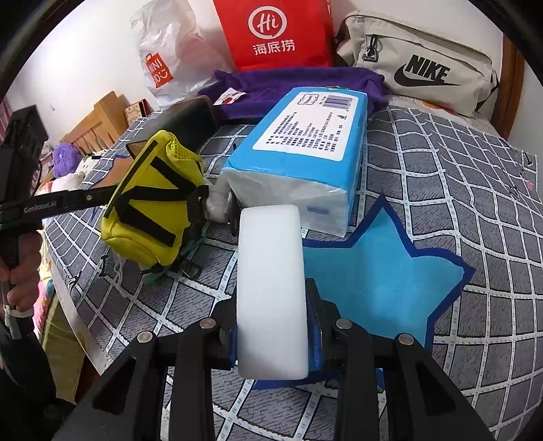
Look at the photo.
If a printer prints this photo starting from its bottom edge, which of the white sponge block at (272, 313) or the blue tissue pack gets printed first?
the white sponge block
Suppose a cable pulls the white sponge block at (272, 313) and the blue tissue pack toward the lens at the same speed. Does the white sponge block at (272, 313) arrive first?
yes
